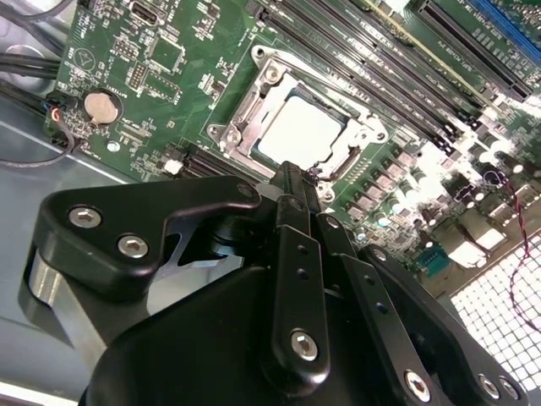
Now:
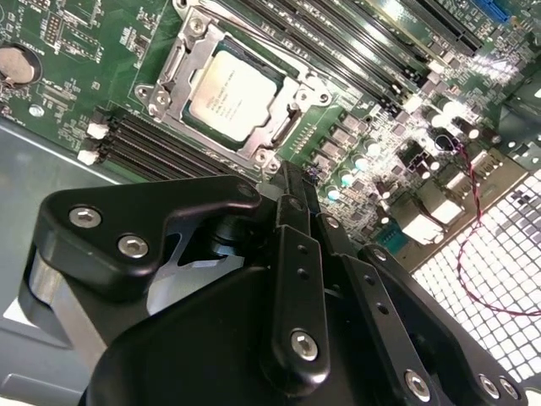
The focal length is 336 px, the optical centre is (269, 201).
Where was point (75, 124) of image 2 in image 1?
[147, 158]
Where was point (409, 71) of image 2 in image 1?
[462, 114]
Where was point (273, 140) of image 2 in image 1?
[332, 173]
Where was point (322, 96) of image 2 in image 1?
[379, 135]
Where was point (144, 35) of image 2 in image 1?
[221, 80]
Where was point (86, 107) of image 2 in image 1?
[159, 143]
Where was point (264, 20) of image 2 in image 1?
[333, 69]
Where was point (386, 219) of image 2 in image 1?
[430, 243]
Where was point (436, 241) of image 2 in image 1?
[479, 265]
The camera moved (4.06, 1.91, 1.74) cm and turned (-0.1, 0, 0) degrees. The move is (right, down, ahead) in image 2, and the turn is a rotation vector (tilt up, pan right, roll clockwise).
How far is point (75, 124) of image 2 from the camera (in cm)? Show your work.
Match in image 1: (147, 158)
Lens distortion: small
With the camera's turn undone = (147, 158) rotated by (0.1, 0, 0) degrees = (147, 157)
Parallax in x = 147 - 75 = 72 px
Pixels from centre = 147 - 269 = -122 px
Depth = (focal length * move right - pixels from centre * move ahead) / parallax = (336 * 4.06 - (-122) * 1.74) / 72 = (1364.16 - (-212.28)) / 72 = 1576.44 / 72 = 21.9 cm
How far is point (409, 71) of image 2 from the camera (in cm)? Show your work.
Match in image 1: (462, 114)
Lens distortion: small
With the camera's turn undone = (462, 114) rotated by (0.1, 0, 0) degrees = (462, 113)
Parallax in x = 462 - 409 = 53 px
Pixels from centre = 462 - 269 = 193 px
Depth = (focal length * move right - pixels from centre * move ahead) / parallax = (336 * 4.06 - 193 * 1.74) / 53 = (1364.16 - 335.82) / 53 = 1028.34 / 53 = 19.4 cm
